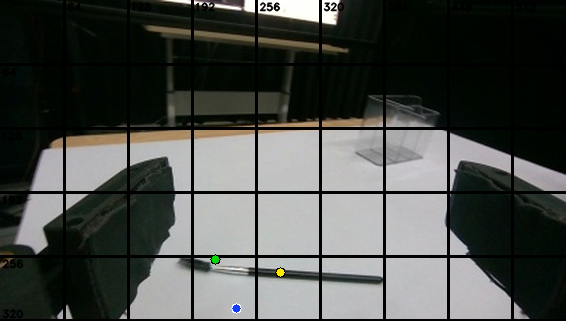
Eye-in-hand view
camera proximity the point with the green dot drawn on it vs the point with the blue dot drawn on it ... the point with the blue dot drawn on it
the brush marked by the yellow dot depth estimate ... 23.9 cm
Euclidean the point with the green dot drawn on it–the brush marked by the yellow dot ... 5.6 cm
